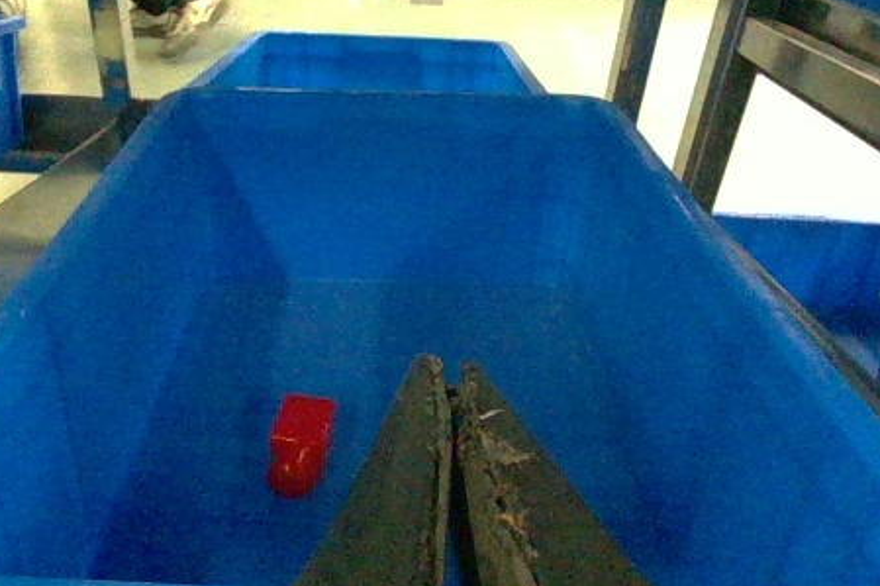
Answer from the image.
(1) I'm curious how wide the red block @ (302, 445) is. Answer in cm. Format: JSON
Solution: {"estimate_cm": 3.4}
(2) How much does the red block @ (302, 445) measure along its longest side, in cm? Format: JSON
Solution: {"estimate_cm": 5.7}
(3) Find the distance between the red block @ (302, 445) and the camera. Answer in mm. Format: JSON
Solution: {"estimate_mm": 426}
